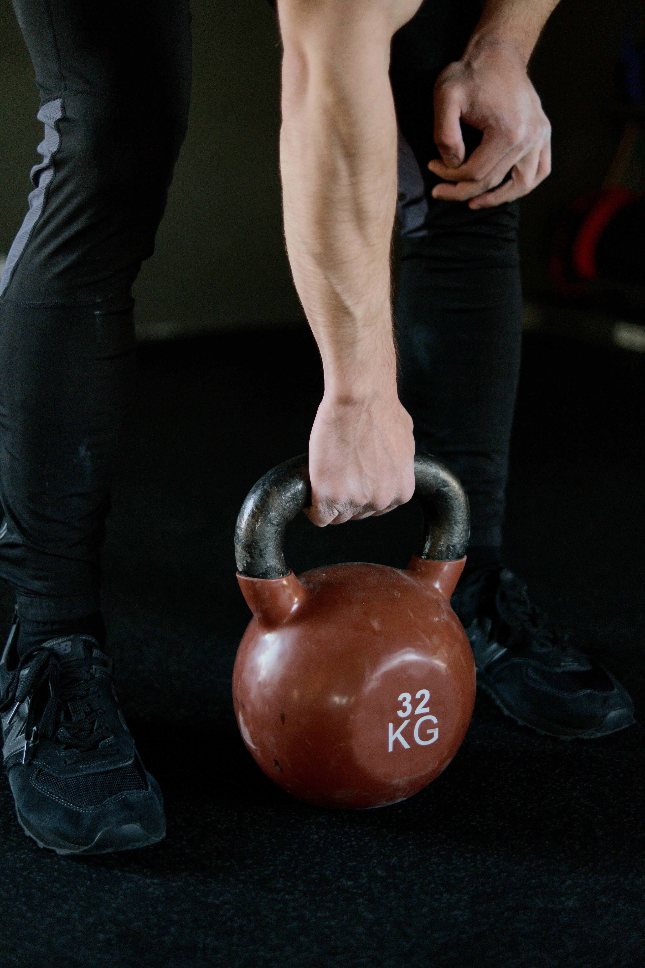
How long would the kettlebell at pixel (352, 651) be if I held it up to a ruler?
=> 278 mm
Measure the straight-line distance from the black metal handle at pixel (297, 497) to the black sneaker at pixel (536, 662).
=> 324 mm
Quick one: the kettlebell at pixel (352, 651) or the black sneaker at pixel (536, 662), which is farther out from the camera?
=> The black sneaker
